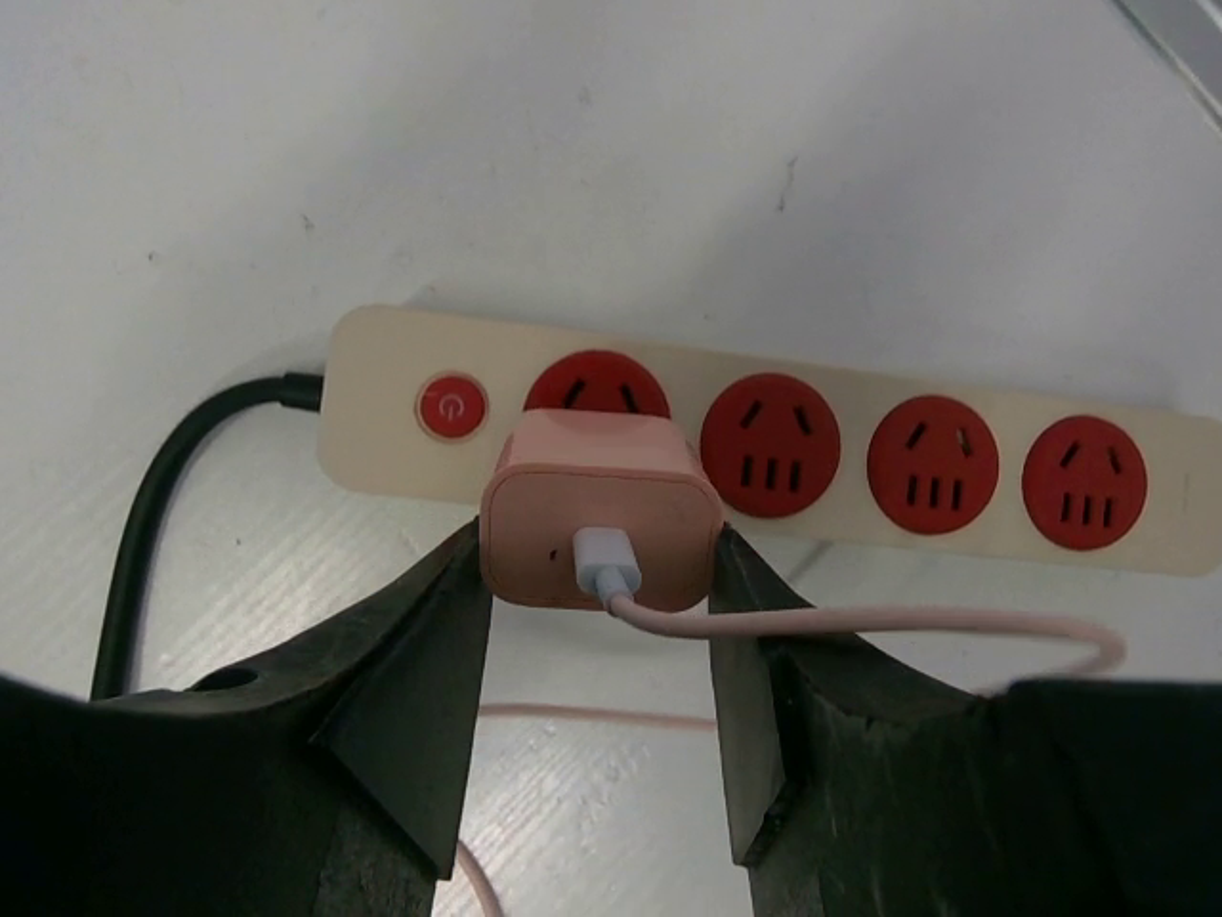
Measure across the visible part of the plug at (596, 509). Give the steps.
Real size ~ 4.2 cm
Opposite edges: (482, 506), (723, 514)
Size in the image = sqrt((723 - 482)**2 + (514 - 506)**2) = 241 px
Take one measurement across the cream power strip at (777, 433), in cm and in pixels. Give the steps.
Real size ~ 4.4 cm
Opposite edges: (766, 532), (785, 362)
Size in the image = sqrt((785 - 766)**2 + (532 - 362)**2) = 171 px
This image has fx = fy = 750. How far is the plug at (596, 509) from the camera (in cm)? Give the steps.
Distance from the camera = focal length * real size / size in the image = 750 * 4.2 / 241 = 13.1 cm
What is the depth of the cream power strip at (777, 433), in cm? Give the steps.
Distance from the camera = focal length * real size / size in the image = 750 * 4.4 / 171 = 19.3 cm
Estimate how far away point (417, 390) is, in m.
0.180
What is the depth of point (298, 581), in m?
0.204
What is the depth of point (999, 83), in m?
0.233
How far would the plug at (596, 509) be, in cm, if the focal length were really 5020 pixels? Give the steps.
Distance from the camera = focal length * real size / size in the image = 5020 * 4.2 / 241 = 87.5 cm
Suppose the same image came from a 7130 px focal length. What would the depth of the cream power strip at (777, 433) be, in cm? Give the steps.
Distance from the camera = focal length * real size / size in the image = 7130 * 4.4 / 171 = 183.5 cm
